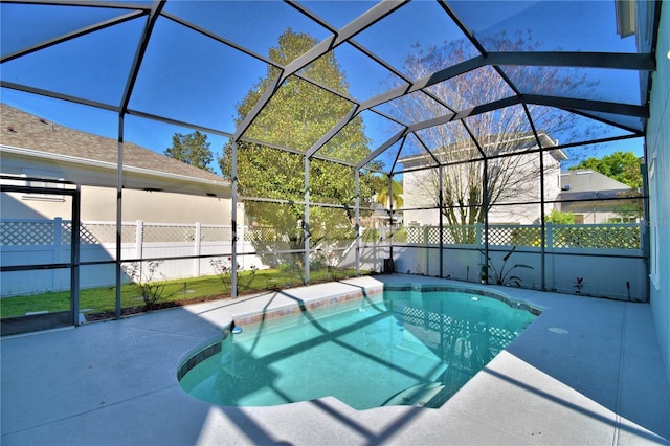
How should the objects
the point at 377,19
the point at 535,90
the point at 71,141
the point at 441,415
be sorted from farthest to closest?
the point at 71,141
the point at 535,90
the point at 377,19
the point at 441,415

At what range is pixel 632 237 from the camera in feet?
20.7

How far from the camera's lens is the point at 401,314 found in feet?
21.1

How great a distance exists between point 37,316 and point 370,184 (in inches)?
342

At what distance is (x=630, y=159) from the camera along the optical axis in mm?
20438

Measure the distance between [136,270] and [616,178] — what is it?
82.7 feet

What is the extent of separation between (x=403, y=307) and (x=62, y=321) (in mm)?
5817

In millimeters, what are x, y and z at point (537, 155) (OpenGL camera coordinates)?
(6062, 2021, -9539)

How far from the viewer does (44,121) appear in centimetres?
678

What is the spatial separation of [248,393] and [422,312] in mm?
4256

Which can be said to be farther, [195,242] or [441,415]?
[195,242]

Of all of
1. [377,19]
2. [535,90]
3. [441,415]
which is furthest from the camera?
[535,90]

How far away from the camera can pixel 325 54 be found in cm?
502

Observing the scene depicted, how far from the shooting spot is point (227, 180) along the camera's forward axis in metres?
10.3

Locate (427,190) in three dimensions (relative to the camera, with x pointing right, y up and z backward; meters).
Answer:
(3.23, 1.15, -11.12)

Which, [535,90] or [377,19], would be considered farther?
[535,90]

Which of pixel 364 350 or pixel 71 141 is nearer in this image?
pixel 364 350

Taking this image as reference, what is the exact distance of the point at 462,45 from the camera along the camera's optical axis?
21.8ft

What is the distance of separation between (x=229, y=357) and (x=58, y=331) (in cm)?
226

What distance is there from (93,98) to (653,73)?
7172mm

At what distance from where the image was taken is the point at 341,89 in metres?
6.27

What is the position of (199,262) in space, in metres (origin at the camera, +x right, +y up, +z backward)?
(-3.90, -1.13, -9.18)

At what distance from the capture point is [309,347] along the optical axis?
4.64m
